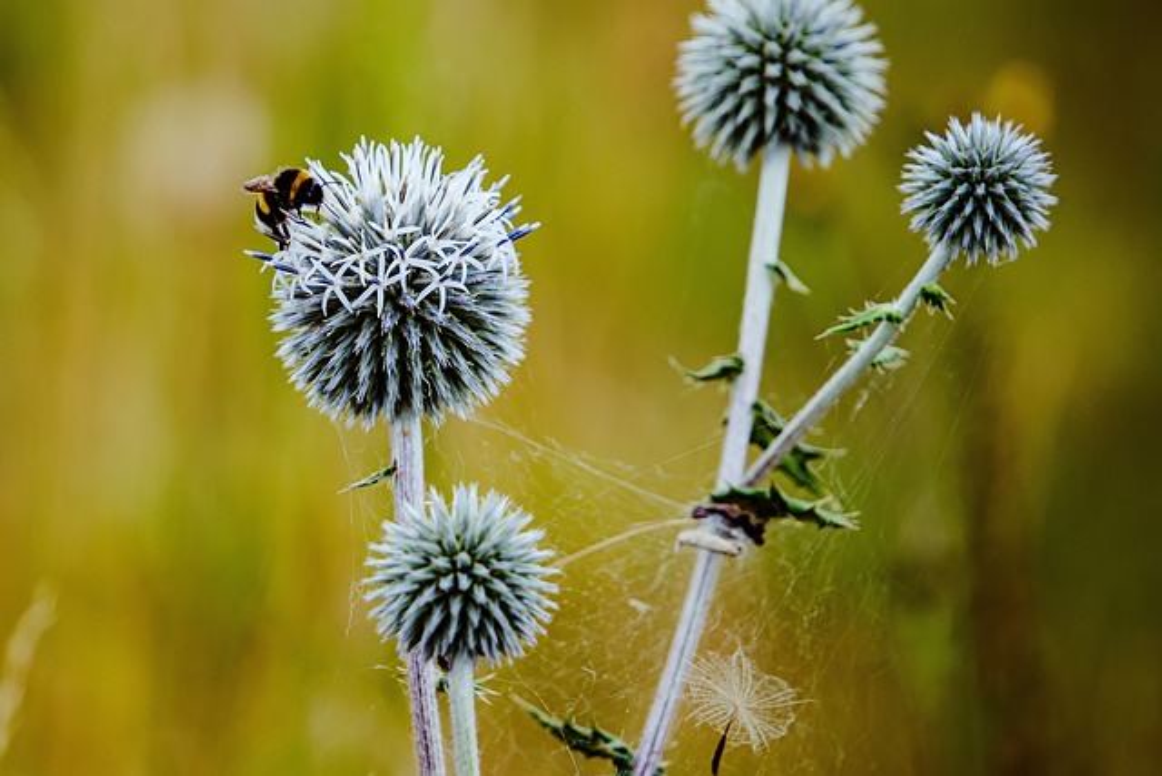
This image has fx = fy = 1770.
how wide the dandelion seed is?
0.8 inches

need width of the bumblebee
0.4 inches

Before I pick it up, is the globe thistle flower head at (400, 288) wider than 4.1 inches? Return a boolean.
false

